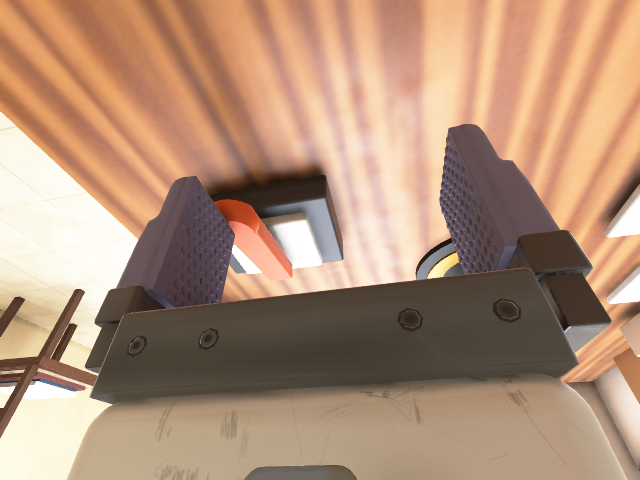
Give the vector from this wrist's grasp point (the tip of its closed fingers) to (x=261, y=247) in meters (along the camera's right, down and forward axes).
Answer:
(-0.036, 0.025, 0.051)

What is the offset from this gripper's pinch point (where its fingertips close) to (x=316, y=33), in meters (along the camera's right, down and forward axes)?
(-0.003, -0.072, 0.010)

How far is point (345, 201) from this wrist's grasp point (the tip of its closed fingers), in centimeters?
9.4

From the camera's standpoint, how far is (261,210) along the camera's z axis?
19.7 cm

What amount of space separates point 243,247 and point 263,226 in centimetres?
1.7

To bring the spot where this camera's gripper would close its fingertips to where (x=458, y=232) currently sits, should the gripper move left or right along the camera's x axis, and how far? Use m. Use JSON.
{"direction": "right", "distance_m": 0.049}

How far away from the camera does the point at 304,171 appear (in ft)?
0.659

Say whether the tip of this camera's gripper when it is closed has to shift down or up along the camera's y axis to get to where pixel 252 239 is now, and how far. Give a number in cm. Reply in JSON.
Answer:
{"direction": "down", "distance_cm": 2.1}

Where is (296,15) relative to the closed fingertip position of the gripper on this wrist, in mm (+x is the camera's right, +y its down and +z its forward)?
(-12, -76, 5)

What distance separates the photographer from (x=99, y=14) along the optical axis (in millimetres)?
134

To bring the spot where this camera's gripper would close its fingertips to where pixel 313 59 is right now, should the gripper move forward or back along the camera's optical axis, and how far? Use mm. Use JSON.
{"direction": "forward", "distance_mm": 19}

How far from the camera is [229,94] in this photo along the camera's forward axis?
16.2cm

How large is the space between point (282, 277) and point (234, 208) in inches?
3.41

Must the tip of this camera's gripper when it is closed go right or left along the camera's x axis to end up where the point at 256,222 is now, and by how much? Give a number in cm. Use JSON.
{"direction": "left", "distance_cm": 3.3}

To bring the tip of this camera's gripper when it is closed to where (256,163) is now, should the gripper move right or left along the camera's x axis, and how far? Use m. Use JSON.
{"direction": "left", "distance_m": 0.042}

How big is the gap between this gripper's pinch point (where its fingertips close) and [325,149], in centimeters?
6.7

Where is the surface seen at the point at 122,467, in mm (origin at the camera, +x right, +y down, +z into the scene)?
(-35, 40, 55)

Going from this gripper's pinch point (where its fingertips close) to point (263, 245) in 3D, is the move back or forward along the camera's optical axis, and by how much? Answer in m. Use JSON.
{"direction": "forward", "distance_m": 0.049}

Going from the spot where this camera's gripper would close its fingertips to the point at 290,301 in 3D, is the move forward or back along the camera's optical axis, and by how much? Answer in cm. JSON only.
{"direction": "back", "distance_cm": 6.0}

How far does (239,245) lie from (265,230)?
0.056ft
